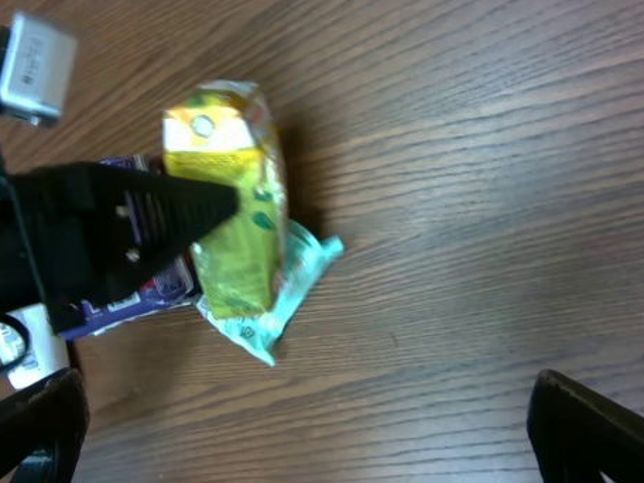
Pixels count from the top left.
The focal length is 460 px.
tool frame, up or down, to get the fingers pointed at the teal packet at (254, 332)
down
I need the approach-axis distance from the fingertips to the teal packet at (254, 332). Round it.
21 cm
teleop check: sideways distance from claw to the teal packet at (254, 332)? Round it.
left 4 cm
